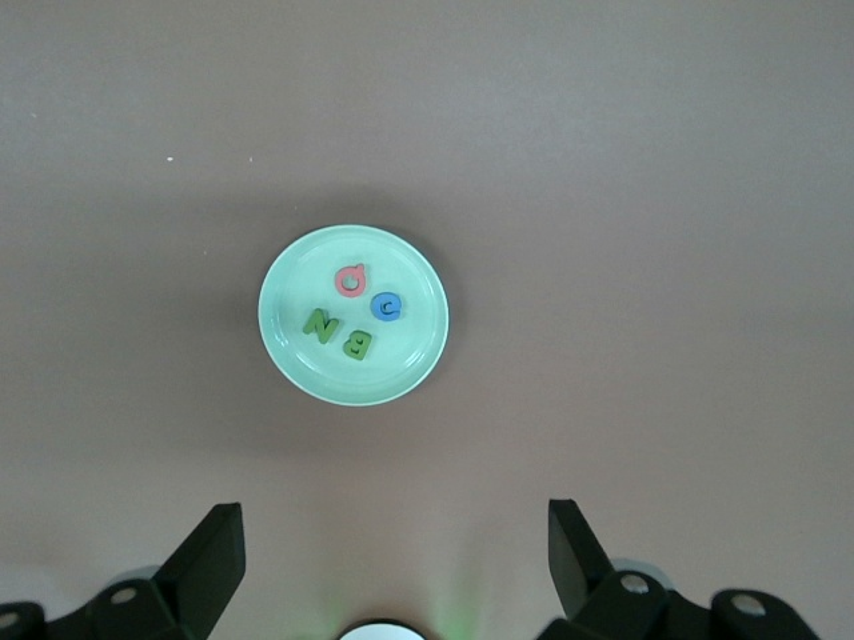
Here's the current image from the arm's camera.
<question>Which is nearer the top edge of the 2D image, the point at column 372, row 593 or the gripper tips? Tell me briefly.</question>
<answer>The gripper tips are closer to the top edge than the point at column 372, row 593.</answer>
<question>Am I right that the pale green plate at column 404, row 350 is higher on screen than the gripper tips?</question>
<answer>Yes.</answer>
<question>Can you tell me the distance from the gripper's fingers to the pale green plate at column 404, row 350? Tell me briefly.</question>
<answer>40.8 centimetres from the fingertips.</answer>
